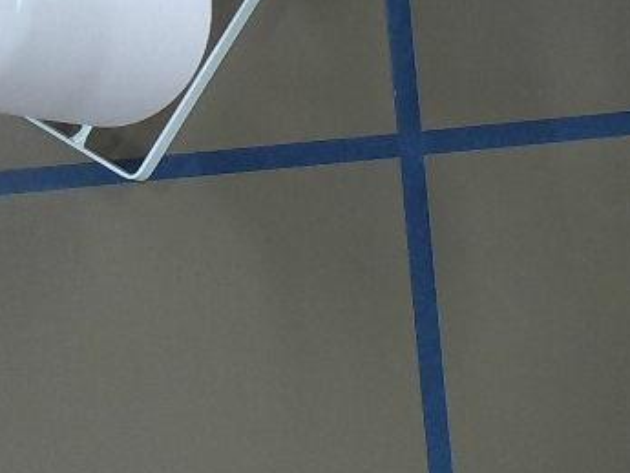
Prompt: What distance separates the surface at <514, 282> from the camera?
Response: The camera is 34.7 centimeters from the surface at <514, 282>.

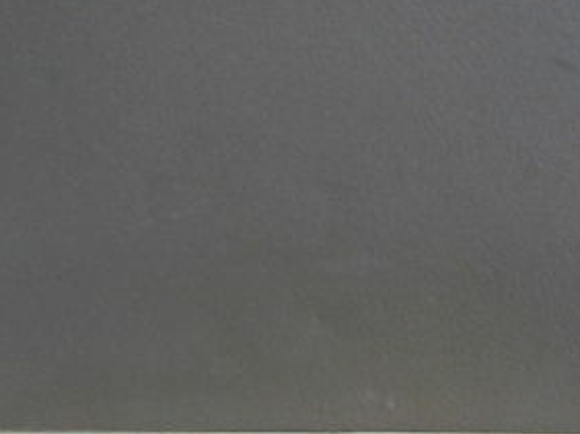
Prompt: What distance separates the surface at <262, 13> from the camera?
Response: The camera is 16.6 centimeters from the surface at <262, 13>.

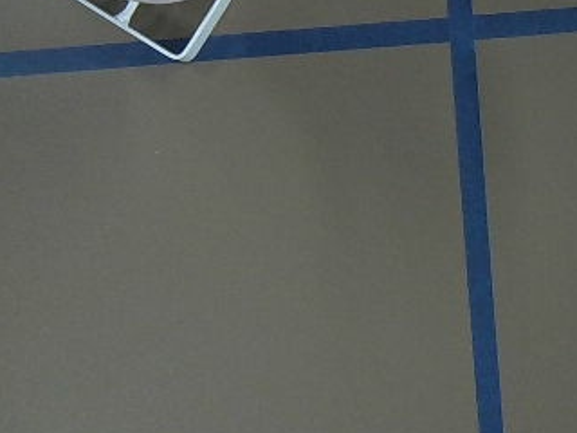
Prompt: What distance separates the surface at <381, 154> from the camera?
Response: The camera is 33.9 centimeters from the surface at <381, 154>.

